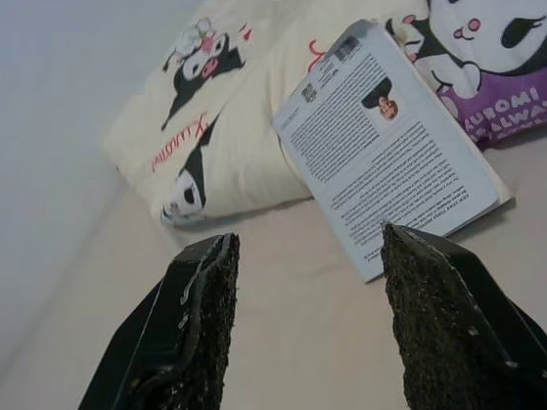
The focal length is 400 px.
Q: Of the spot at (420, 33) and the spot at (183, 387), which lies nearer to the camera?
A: the spot at (183, 387)
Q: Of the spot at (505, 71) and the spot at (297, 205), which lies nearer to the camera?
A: the spot at (505, 71)
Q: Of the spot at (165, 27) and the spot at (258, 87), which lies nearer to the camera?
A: the spot at (258, 87)
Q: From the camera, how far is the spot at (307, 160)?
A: roughly 39.1 cm
